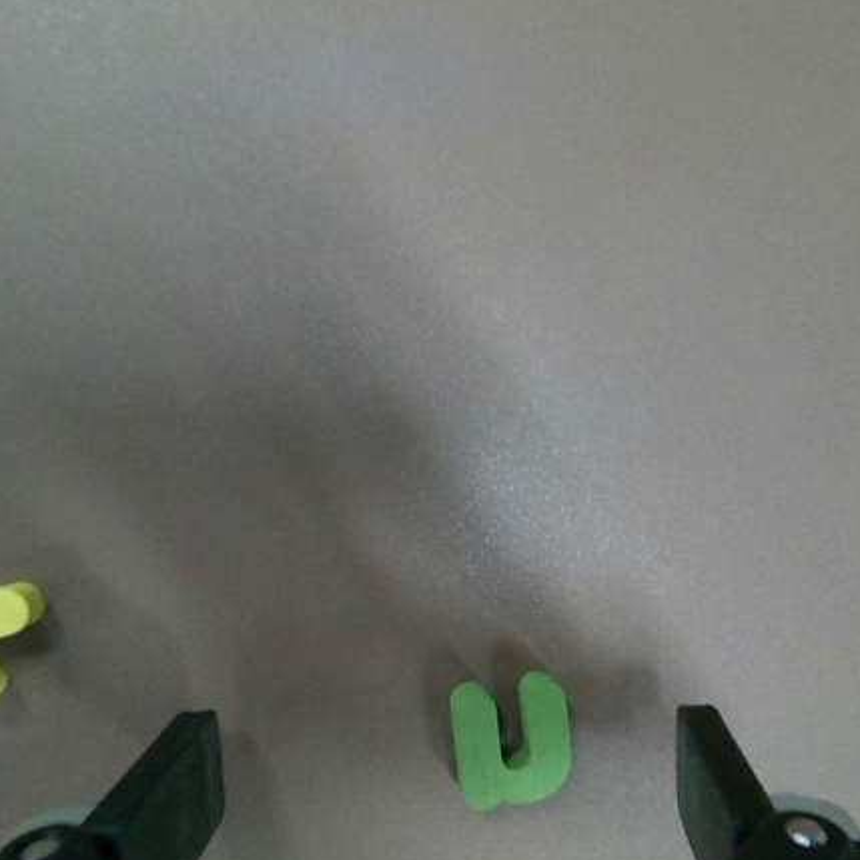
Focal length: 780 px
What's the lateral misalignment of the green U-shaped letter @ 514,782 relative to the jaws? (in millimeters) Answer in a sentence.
Measured sideways from the fingers, the position of the green U-shaped letter @ 514,782 is 13 millimeters right.
